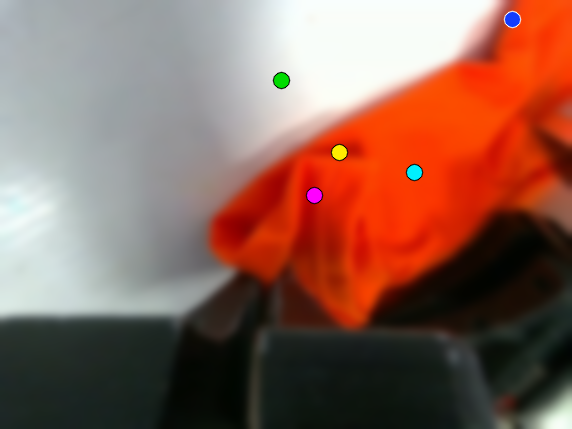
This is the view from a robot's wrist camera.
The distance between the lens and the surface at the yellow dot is 5.6in.
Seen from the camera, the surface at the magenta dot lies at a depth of 5.4in.
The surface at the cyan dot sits 6.5in from the camera.
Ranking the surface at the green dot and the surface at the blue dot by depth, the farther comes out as the surface at the blue dot.
